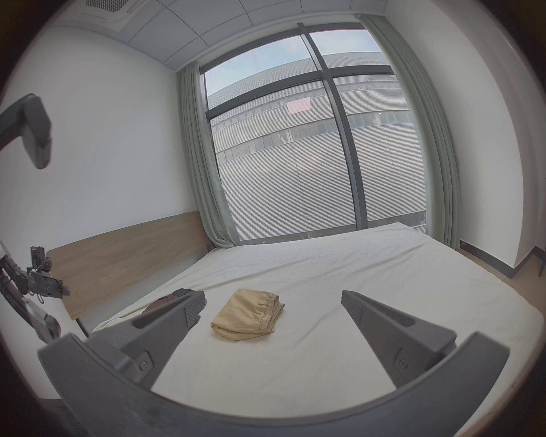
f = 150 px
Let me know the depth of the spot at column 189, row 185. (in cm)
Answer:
Seen from the camera, the spot at column 189, row 185 lies at a depth of 152.1 centimeters.
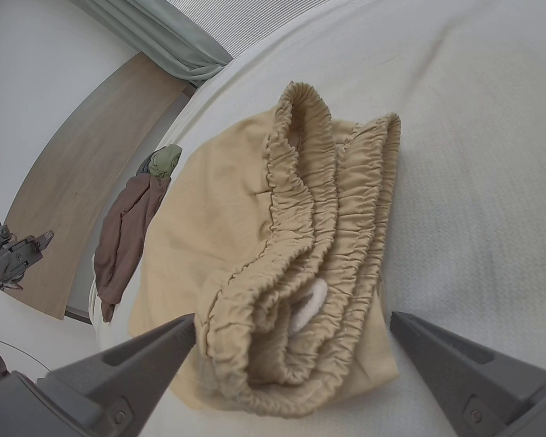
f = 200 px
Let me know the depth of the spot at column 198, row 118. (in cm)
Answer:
Seen from the camera, the spot at column 198, row 118 lies at a depth of 55.9 centimeters.
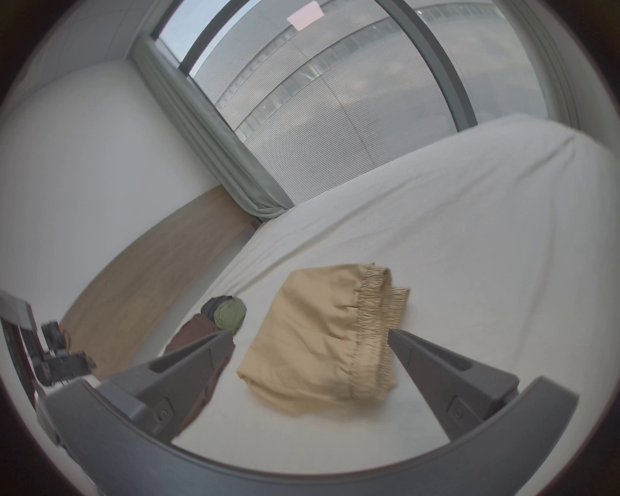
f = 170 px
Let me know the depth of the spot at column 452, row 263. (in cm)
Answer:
Seen from the camera, the spot at column 452, row 263 lies at a depth of 20.4 centimeters.
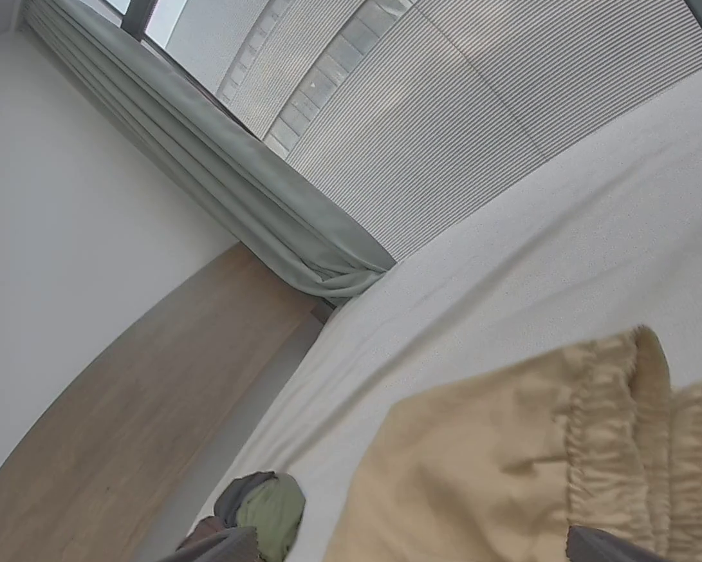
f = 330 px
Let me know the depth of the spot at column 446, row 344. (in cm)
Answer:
Seen from the camera, the spot at column 446, row 344 lies at a depth of 38.9 centimeters.
